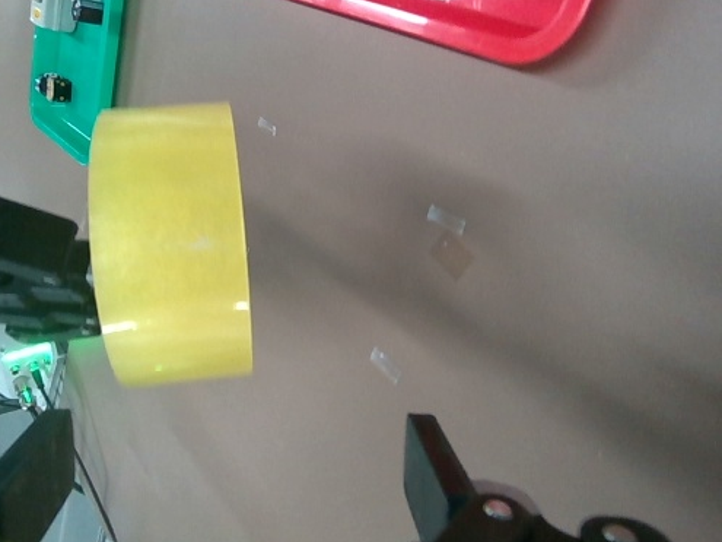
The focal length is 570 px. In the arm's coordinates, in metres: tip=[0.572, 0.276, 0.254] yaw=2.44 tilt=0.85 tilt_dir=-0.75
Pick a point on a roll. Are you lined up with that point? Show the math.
Roll: at (168, 243)
Going straight down, the gripper lands at: (583, 293)
Offset right in the image ~ -0.066 m
Offset up in the image ~ 0.047 m
Image right, in the arm's axes = (cos(yaw), sin(yaw)) = (cos(2.44), sin(2.44)) = (-0.764, 0.645)
Image up, in the arm's axes = (-sin(yaw), cos(yaw)) = (-0.645, -0.764)
Move = offset right * image right + offset up * image up = -0.066 * (-0.764, 0.645) + 0.047 * (-0.645, -0.764) = (0.020, -0.078) m
New position = tip + move = (0.572, 0.276) + (0.020, -0.078) = (0.592, 0.198) m
Distance to move = sqrt(0.020**2 + (-0.078)**2) = 0.081 m
Lined up (within 0.02 m)? 0.081 >= 0.02, so no
